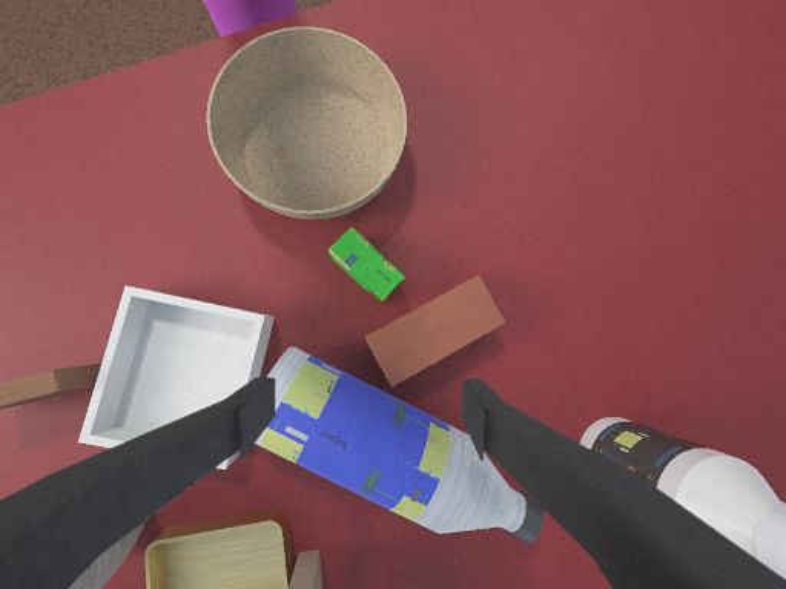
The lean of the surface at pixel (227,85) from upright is 6 deg.
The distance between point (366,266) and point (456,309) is 3.0 inches.
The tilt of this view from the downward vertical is 7 deg.
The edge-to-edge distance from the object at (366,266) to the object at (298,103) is 0.5 inches.
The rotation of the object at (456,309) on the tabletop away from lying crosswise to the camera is 29 deg.
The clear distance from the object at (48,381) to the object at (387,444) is 4.7 inches.
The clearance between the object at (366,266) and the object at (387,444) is 2.3 inches.
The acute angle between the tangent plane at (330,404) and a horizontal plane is 30 deg.
